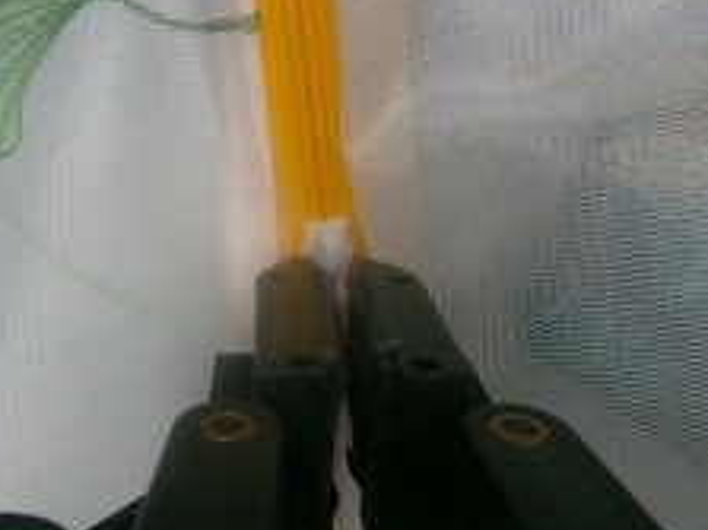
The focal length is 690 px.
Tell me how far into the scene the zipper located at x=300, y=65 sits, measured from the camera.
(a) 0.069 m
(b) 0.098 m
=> (b)
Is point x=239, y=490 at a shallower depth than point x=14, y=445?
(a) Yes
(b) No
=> (a)
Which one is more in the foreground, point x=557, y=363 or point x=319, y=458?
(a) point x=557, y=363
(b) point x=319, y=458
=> (b)
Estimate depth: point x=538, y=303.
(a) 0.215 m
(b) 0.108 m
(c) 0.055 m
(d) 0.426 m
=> (b)
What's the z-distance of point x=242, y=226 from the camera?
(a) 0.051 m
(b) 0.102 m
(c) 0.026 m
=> (b)
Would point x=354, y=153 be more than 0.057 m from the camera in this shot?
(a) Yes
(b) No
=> (a)
